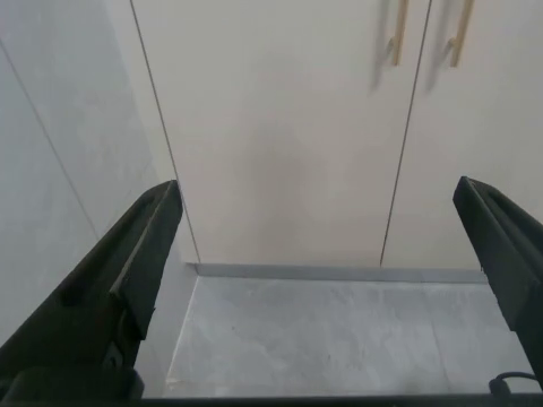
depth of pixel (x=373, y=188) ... 70 cm
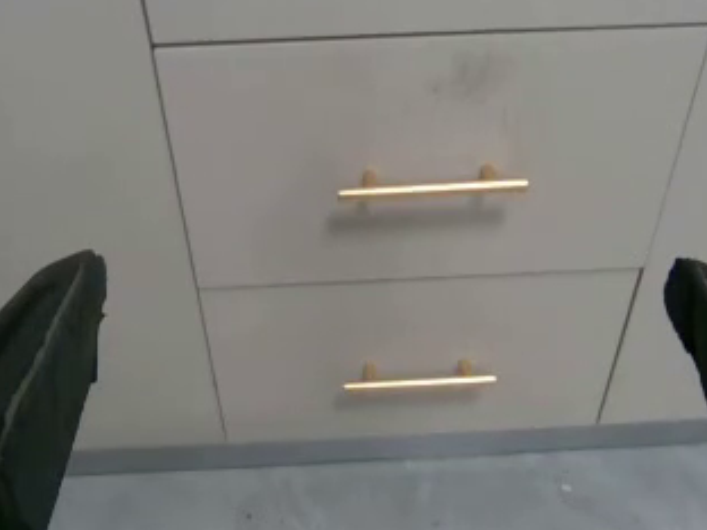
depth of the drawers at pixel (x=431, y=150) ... 66 cm
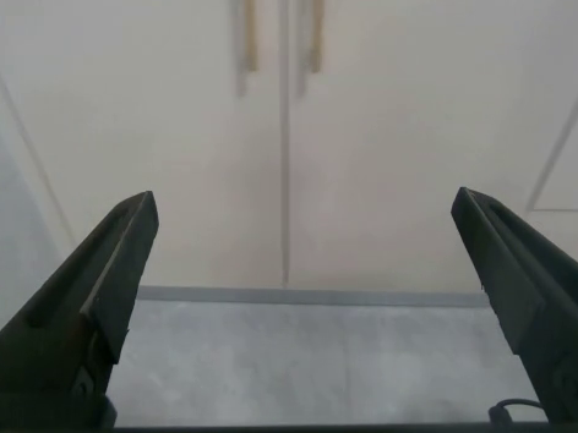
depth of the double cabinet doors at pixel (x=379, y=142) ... 63 cm
